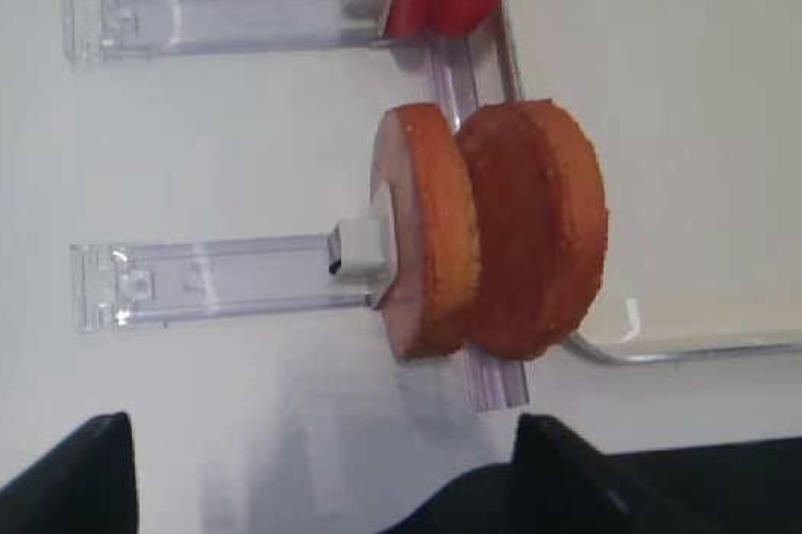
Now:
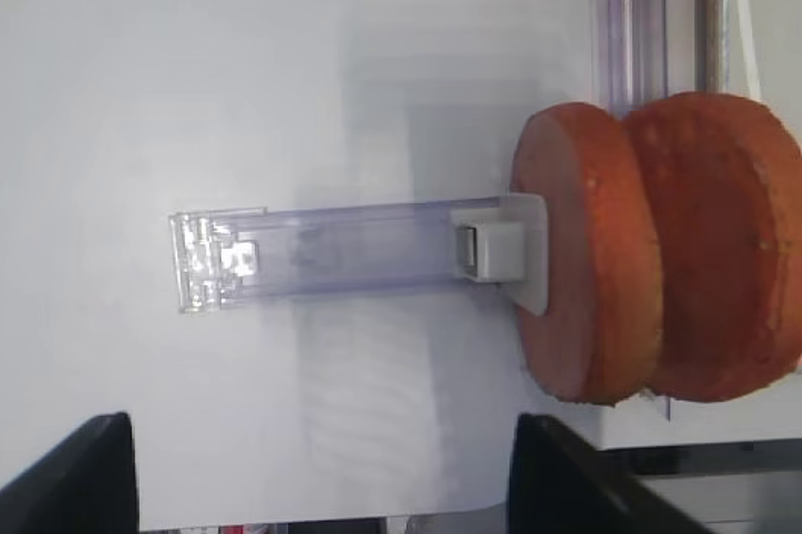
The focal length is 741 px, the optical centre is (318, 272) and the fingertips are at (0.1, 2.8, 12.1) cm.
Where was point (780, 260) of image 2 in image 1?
[562, 179]
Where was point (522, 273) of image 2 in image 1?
[379, 260]
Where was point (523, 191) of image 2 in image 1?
[375, 195]
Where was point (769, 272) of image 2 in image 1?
[557, 191]
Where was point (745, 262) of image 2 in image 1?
[540, 194]
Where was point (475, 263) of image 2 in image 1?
[339, 256]
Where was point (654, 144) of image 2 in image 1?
[473, 150]
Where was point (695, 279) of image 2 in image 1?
[508, 235]
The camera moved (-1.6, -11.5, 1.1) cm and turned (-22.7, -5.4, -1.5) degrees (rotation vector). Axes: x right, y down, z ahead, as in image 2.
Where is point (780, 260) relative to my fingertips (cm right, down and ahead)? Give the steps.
Same point in image 1: (562, 179)
Lens distortion: small
Corrected for the turn = (562, 179) rotated by (22.7, 5.4, 1.5) degrees = (693, -156)
Parallax in y = -156 − 260 = -416 px
Pixels from centre = -156 − 272 = -428 px
Depth = (focal length × move down − pixels from centre × move ahead) / parallax = (741 × (-11.5) − (-428) × 1.1) / (-416) = (-8521.5 − (-470.8)) / (-416) = -8050.7 / (-416) = 19.4 cm
Right of the camera ≈ 11.9 cm
Down from the camera ≈ -0.3 cm
From the fingertips = (right, down, depth) − fingertips = (11.9, -0.3, 19.4) − (0.1, 2.8, 12.1) = (11.8, -3.1, 7.3) cm
Between the fingers? no
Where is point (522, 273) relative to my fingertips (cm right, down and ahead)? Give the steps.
Same point in image 1: (379, 260)
Lens distortion: small
Corrected for the turn = (379, 260) rotated by (22.7, 5.4, 1.5) degrees = (464, -52)
Parallax in y = -52 − 273 = -325 px
Pixels from centre = -52 − 272 = -324 px
Depth = (focal length × move down − pixels from centre × move ahead) / parallax = (741 × (-11.5) − (-324) × 1.1) / (-325) = (-8521.5 − (-356.4)) / (-325) = -8165.1 / (-325) = 25.1 cm
Right of the camera = (x − centre x) × depth / focal length = (522 − 318) × 25.1 / 741 = 6.9 cm
Down from the camera = (y − centre y) × depth / focal length = (273 − 272) × 25.1 / 741 = 0.0 cm
From the fingertips = (right, down, depth) − fingertips = (6.9, 0.0, 25.1) − (0.1, 2.8, 12.1) = (6.8, -2.8, 13.0) cm
Between the fingers? no
